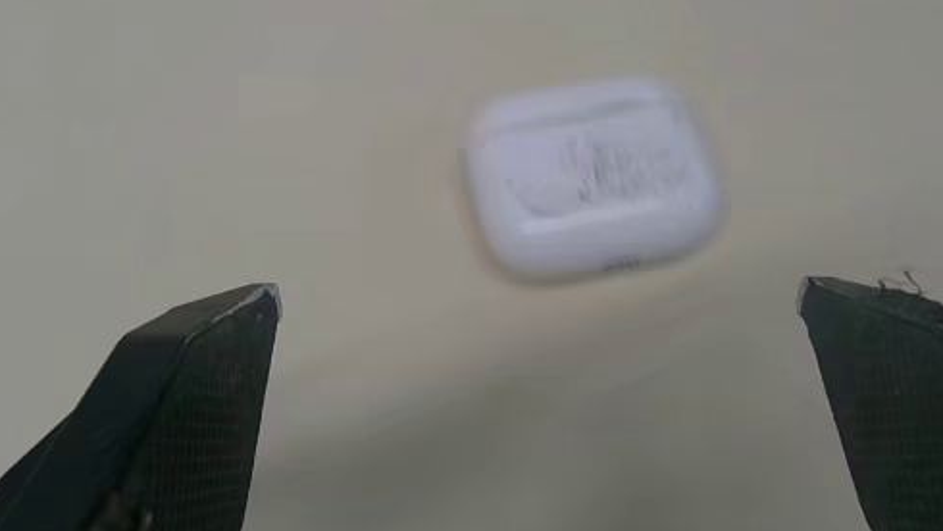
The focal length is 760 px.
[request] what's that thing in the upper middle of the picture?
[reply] it looks like a small white earbud case with rounded corners and dark scuffs or scribbles on it.
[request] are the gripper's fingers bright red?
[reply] no, the gripper's fingers are black.
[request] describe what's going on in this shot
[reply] a gripper with two dark textured fingers is open over a plain pale surface. a small white rounded case with dark marks on it lies further up, a bit blurry, and nothing is being held.
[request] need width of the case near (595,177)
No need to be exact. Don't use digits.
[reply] five centimetres
